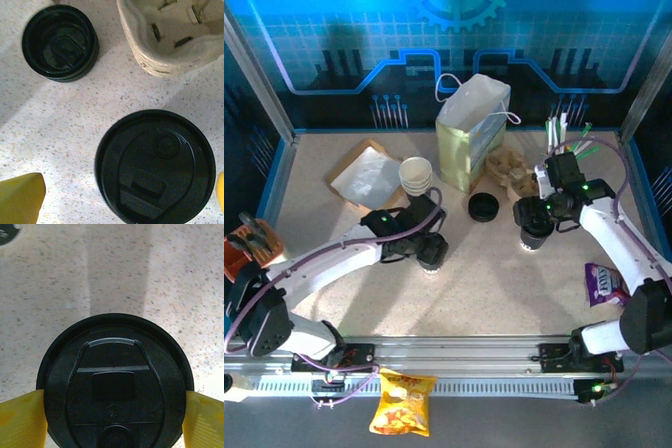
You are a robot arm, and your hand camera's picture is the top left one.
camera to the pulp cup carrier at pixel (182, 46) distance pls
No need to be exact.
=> 16 centimetres
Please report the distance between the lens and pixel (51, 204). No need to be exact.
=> 26 centimetres
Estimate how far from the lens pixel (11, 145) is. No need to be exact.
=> 28 centimetres
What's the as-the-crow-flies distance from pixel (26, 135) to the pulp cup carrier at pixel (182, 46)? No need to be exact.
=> 24 centimetres
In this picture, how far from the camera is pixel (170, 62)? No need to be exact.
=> 16 centimetres
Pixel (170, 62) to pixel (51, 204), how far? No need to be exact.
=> 25 centimetres
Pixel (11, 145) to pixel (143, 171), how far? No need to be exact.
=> 23 centimetres
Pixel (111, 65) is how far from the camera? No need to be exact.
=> 25 centimetres
